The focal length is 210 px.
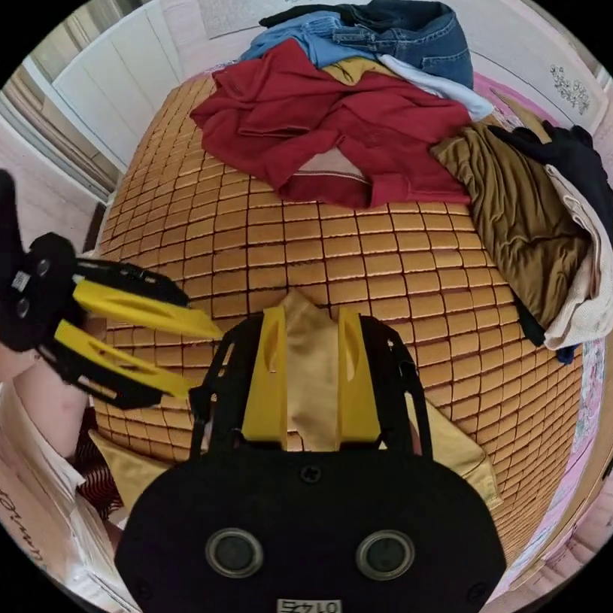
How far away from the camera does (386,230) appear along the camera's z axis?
7.34 inches

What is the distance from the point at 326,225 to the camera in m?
0.192

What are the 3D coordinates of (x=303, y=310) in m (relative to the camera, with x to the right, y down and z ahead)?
(-0.003, 0.003, 0.179)

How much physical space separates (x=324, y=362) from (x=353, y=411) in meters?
0.108

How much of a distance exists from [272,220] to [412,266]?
14.1 cm

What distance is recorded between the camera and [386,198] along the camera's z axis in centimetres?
18.1

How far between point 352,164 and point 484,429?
0.321 m

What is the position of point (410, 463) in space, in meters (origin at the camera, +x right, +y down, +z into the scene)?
(0.028, 0.042, 0.043)

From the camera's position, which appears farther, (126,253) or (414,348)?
(126,253)

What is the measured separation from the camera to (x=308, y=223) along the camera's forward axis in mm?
193

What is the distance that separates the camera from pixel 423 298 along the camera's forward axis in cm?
17.3

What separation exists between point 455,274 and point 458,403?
4.91 inches

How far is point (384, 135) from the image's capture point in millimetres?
199

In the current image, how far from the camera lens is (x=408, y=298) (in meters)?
0.175

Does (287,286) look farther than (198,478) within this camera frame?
Yes

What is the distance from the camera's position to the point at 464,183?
0.175 m

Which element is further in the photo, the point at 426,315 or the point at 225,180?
the point at 225,180

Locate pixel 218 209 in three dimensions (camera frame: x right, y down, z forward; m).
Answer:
(-0.094, -0.103, 0.200)

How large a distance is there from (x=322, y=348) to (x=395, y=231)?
0.131 meters

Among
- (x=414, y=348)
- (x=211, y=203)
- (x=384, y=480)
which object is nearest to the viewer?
(x=384, y=480)

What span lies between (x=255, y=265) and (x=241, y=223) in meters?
0.049

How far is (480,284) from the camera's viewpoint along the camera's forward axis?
17.1 centimetres

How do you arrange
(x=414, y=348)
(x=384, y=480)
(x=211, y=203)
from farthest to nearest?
(x=211, y=203), (x=414, y=348), (x=384, y=480)
